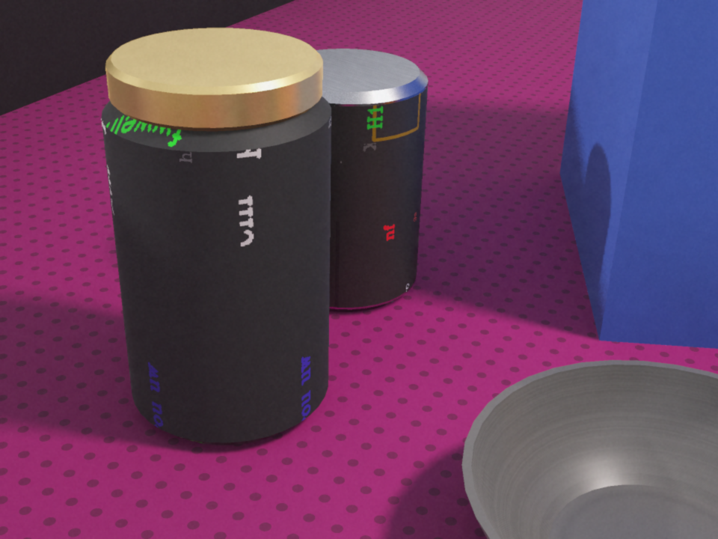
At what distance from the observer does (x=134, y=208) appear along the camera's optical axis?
1.077 ft

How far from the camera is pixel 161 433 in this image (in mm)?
379

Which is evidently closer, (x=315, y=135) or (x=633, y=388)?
(x=315, y=135)

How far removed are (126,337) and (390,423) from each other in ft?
0.361

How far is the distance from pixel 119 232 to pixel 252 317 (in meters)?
0.057

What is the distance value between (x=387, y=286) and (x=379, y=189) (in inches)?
2.06

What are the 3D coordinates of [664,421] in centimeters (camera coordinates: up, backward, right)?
(-5.7, -36.0, 11.5)

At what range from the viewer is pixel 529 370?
1.390ft

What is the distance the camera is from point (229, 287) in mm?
333

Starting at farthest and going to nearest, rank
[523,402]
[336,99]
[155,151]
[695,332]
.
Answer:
1. [695,332]
2. [336,99]
3. [523,402]
4. [155,151]

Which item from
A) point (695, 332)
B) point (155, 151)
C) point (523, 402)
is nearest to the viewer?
point (155, 151)

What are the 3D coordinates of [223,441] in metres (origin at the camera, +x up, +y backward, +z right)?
(-0.065, -0.365, -0.052)

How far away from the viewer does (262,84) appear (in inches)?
12.14

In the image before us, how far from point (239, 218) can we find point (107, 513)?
0.380 feet

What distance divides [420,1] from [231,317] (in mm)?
756

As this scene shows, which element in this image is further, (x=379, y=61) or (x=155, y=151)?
(x=379, y=61)

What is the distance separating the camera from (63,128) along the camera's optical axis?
2.198 feet

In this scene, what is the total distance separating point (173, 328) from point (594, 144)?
256 millimetres

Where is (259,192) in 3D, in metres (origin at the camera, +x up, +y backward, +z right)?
(0.026, -0.320, -0.033)

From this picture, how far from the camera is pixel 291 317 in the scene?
351 millimetres

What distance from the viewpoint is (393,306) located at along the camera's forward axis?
469mm

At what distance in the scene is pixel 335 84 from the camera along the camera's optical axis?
16.45 inches
